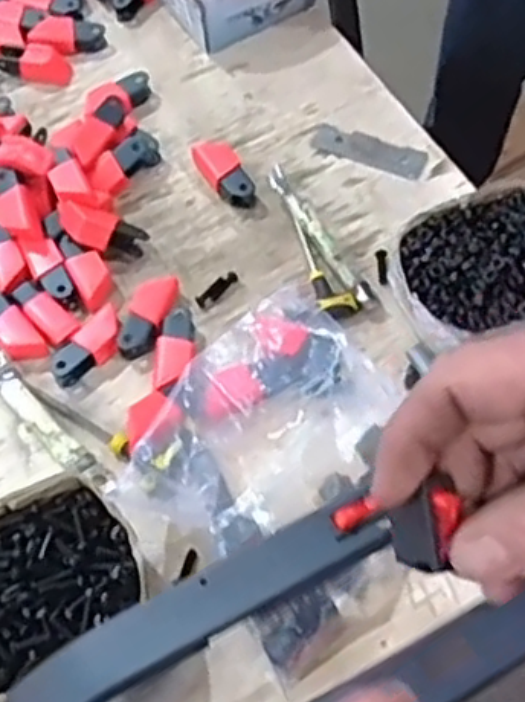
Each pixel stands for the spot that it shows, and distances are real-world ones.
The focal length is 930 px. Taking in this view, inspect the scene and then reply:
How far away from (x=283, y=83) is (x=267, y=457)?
1.446 ft

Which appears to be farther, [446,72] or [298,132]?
[446,72]

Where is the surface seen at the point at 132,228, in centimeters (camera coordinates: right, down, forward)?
(-12.7, -11.9, 88.9)

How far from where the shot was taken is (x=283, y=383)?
31.05 inches

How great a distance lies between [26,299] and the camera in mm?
850

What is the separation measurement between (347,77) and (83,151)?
30.6cm

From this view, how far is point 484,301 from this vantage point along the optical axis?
30.18 inches

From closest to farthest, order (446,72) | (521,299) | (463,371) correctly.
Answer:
(463,371) < (521,299) < (446,72)

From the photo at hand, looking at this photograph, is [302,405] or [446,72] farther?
[446,72]

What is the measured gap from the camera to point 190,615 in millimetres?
444

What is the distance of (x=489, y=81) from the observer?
1.46 metres

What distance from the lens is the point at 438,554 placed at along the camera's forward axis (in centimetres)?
31.2

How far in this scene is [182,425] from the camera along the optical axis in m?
0.77

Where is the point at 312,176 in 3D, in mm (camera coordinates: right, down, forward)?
(50, -178, 941)

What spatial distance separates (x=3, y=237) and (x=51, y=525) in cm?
32.4

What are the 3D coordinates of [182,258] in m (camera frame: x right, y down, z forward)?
(-0.079, -0.091, 0.902)

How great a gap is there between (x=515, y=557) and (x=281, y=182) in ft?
2.19

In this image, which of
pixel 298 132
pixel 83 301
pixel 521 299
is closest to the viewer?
pixel 521 299

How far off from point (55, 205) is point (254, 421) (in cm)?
30.5

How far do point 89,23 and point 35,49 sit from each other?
0.234 ft

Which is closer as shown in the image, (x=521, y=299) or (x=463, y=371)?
(x=463, y=371)

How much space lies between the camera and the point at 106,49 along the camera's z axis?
1032mm

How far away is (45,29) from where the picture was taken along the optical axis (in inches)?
40.30
